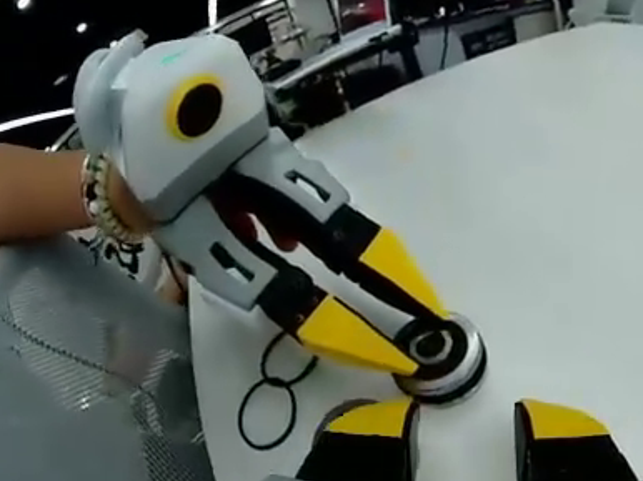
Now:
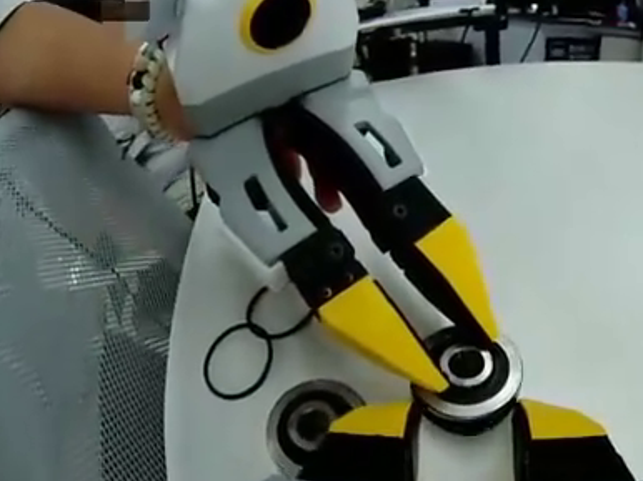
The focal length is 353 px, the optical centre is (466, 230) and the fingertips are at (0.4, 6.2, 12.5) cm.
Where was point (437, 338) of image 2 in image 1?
[403, 332]
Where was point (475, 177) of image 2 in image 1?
[422, 189]
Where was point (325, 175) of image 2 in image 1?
[274, 224]
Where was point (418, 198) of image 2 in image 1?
[351, 221]
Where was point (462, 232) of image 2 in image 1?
[394, 238]
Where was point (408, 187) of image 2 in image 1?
[341, 214]
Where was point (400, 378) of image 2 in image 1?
[381, 372]
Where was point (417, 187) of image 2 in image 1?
[347, 212]
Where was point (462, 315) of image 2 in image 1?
[414, 306]
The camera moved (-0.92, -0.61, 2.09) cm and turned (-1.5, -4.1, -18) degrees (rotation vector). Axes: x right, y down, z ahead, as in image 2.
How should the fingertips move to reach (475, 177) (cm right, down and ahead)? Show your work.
Match in image 1: (422, 189)
Lens distortion: small
With the camera's turn undone = (422, 189) rotated by (1.5, 4.1, 18) degrees = (463, 172)
Disparity in x = 463 - 475 = -12 px
Pixels from centre = 463 - 466 = -3 px
Depth = (focal length * move right - pixels from centre * move ahead) / disparity = (353 * (-0.92) - (-3) * 2.09) / (-12) = (-324.76 - (-6.27)) / (-12) = -318.49 / (-12) = 26.5 cm
Right of the camera = (x - centre x) * depth / focal length = (475 - 466) * 26.5 / 353 = 0.7 cm
Down from the camera = (y - centre y) * depth / focal length = (177 - 230) * 26.5 / 353 = -4.0 cm
From the fingertips = (right, down, depth) - fingertips = (0.7, -4.0, 26.5) - (0.4, 6.2, 12.5) = (0.3, -10.2, 14.0) cm
Is that point where the fingertips would close? no
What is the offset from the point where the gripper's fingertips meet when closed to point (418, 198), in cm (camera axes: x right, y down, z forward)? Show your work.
Match in image 1: (351, 221)
Lens distortion: too large to triangulate
Depth ≈ 13.1 cm
Right of the camera = (x - centre x) * depth / focal length = (418 - 466) * 13.1 / 353 = -1.8 cm
Down from the camera = (y - centre y) * depth / focal length = (198 - 230) * 13.1 / 353 = -1.2 cm
From the fingertips = (right, down, depth) - fingertips = (-1.8, -1.2, 13.1) - (0.4, 6.2, 12.5) = (-2.2, -7.4, 0.6) cm
Is that point where the fingertips would close? no
